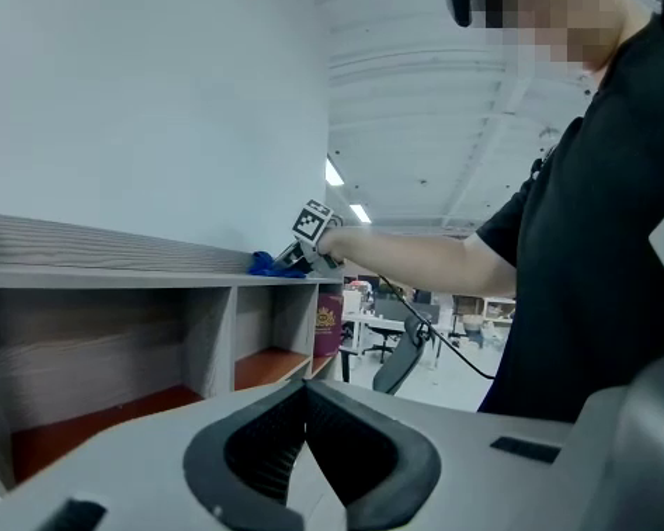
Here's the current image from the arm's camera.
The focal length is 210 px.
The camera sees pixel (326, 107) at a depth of 0.96 m.
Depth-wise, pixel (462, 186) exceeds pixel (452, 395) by 0.77 m.
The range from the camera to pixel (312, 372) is 0.58 m.
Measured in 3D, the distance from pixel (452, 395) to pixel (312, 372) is 2.63 m.
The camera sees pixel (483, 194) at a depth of 3.31 m.
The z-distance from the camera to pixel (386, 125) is 2.06 m.
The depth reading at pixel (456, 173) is 2.83 m.
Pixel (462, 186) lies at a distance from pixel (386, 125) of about 1.74 m.
